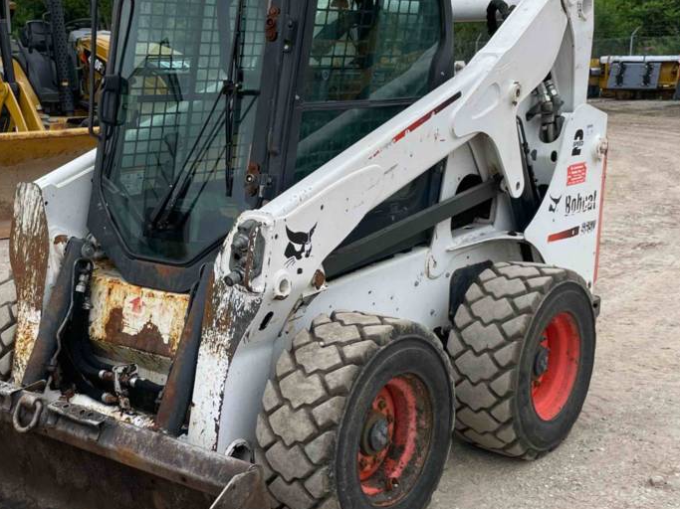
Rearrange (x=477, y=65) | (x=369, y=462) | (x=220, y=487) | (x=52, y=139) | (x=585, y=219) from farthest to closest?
(x=52, y=139), (x=585, y=219), (x=477, y=65), (x=369, y=462), (x=220, y=487)

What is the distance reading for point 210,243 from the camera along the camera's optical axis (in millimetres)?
4043

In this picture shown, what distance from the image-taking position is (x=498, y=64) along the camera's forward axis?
470 cm

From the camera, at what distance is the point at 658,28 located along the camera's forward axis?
1448 inches

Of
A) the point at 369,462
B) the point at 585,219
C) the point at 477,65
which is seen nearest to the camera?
the point at 369,462

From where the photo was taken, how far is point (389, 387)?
3.94 meters

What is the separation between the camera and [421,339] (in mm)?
3933

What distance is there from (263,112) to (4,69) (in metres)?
7.92

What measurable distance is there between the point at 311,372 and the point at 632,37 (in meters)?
31.8

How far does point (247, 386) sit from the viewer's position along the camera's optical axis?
373 cm

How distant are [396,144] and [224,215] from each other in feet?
2.26

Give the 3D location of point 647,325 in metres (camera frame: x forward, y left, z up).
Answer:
(7.25, -1.92, -0.45)

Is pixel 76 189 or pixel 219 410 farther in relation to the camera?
pixel 76 189

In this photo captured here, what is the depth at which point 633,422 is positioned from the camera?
215 inches

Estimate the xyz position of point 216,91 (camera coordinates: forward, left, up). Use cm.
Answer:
(408, 45, 59)

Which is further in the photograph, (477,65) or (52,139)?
(52,139)

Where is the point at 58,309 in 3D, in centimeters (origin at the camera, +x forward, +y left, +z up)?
(415, 107, -21)

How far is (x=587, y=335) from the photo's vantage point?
513 centimetres

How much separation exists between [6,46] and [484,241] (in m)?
7.47

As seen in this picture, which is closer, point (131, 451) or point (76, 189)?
point (131, 451)

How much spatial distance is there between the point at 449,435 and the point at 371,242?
78cm

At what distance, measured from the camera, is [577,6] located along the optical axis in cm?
527

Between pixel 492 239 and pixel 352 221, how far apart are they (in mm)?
1207
